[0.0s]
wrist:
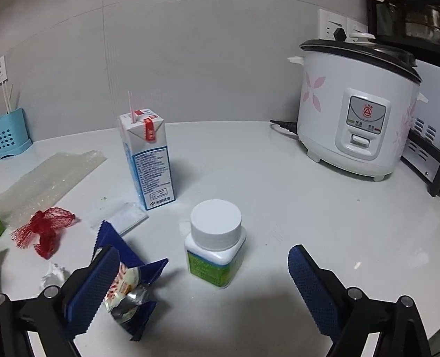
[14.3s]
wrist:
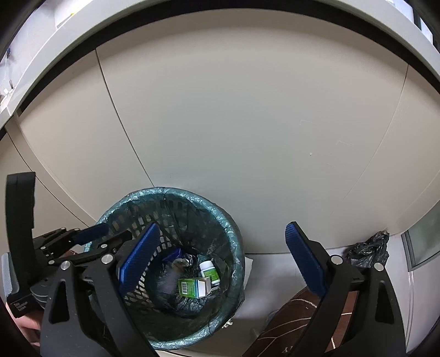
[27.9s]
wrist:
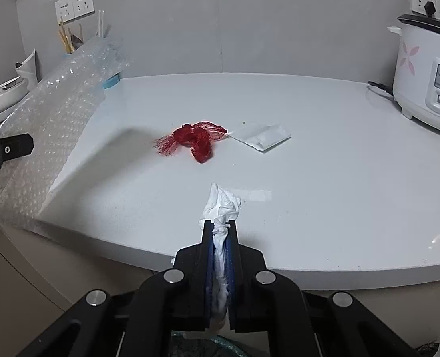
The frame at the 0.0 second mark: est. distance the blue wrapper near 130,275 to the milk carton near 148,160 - 12.7 centimeters
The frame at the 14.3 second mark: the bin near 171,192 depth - 29.5 centimeters
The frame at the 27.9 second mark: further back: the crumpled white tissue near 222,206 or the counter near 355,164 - the counter
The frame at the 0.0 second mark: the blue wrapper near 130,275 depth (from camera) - 13.3 centimeters
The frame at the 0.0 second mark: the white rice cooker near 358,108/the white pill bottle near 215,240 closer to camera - the white pill bottle
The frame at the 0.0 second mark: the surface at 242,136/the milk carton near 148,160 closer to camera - the milk carton near 148,160
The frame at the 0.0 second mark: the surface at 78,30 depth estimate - 35.0 centimeters
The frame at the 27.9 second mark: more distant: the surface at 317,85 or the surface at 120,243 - the surface at 317,85
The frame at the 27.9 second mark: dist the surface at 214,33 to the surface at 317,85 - 29.4 centimeters
